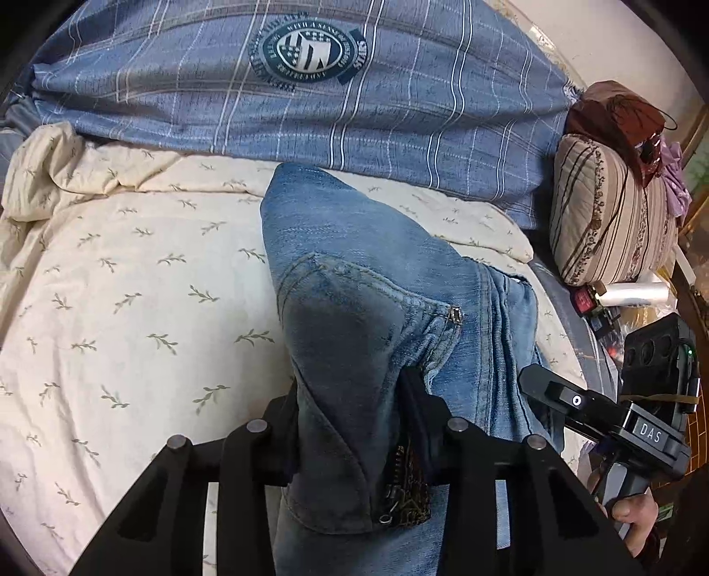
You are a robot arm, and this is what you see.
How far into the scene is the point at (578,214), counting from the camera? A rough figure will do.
363 mm.
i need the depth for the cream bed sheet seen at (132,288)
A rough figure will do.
164 mm.
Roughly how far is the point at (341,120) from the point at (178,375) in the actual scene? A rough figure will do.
348 mm.
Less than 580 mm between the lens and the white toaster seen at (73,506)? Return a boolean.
Not in this picture.
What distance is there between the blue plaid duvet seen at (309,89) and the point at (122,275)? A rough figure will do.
316 mm.
